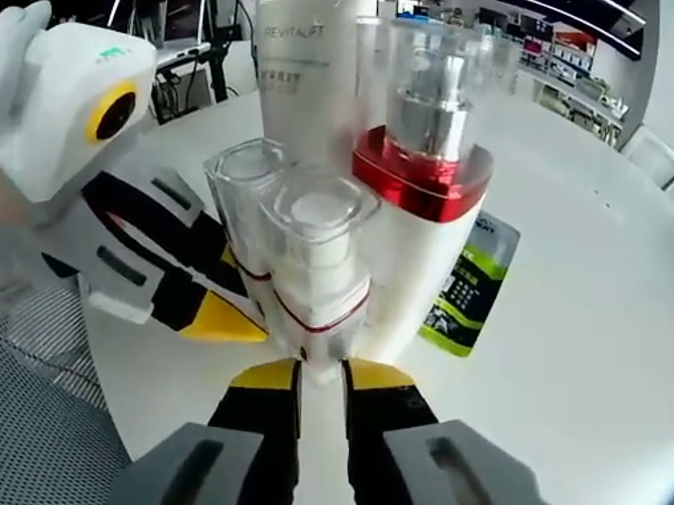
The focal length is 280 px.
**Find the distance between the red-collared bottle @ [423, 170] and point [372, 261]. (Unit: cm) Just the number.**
3.4

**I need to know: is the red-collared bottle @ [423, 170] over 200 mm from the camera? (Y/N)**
N

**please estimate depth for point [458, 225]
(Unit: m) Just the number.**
0.075

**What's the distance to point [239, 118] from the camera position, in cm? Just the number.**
40.9

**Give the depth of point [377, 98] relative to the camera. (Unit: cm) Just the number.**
7.4

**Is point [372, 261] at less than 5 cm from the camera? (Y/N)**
N

